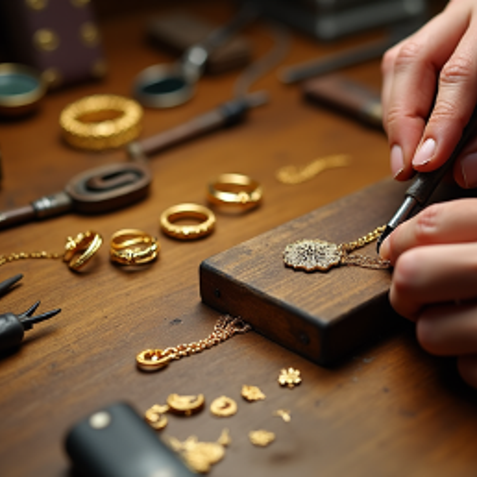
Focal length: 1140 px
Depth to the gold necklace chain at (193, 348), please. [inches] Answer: 17.4in
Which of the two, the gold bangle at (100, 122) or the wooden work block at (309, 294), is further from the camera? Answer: the gold bangle
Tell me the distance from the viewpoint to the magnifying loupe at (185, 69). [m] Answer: 0.666m
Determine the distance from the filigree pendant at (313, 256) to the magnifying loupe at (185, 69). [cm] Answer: 24.5cm
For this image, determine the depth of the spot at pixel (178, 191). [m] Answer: 0.550m
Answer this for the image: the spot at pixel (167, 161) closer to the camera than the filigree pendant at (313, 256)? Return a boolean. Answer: false
